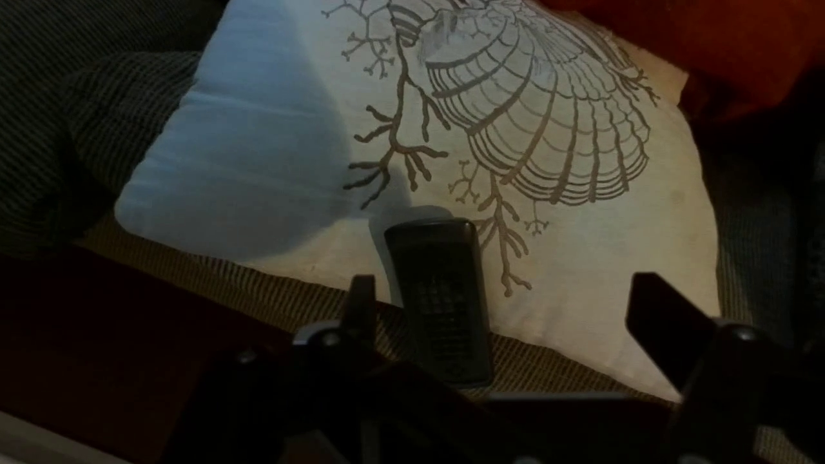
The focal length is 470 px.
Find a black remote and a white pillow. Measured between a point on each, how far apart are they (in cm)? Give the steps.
Black remote: at (445, 303), depth: about 29.3 cm
White pillow: at (593, 258), depth: about 30.9 cm
Difference in the image plane: about 10.1 cm
Depth difference = 30.9 - 29.3 = 1.6 cm
Distance = sqrt(difference in the image plane^2 + depth difference^2) = sqrt(10.1^2 + 1.6^2) = 10.2 cm
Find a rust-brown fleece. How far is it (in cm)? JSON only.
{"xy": [741, 58], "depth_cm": 43.5}
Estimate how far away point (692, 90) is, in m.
0.508
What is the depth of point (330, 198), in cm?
28.2
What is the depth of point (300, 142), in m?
0.279
